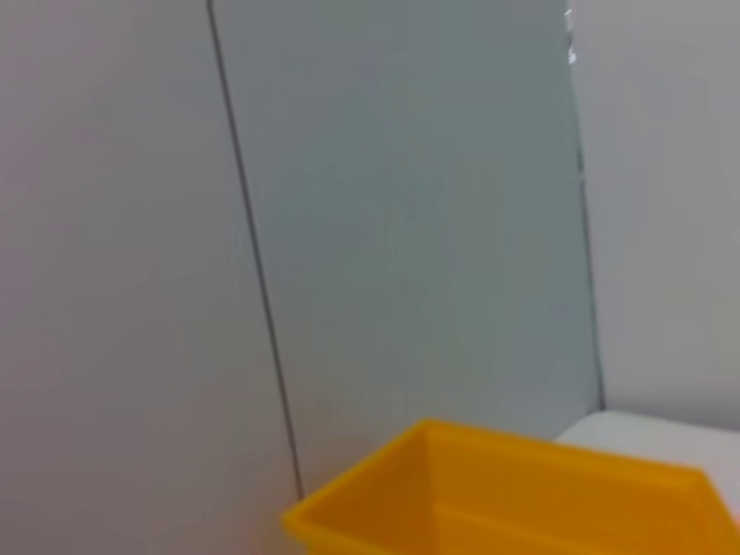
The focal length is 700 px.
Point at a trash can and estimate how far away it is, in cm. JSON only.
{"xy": [520, 496], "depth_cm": 45.1}
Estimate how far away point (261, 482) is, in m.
0.453
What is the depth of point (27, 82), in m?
0.345
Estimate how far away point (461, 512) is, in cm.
48.2
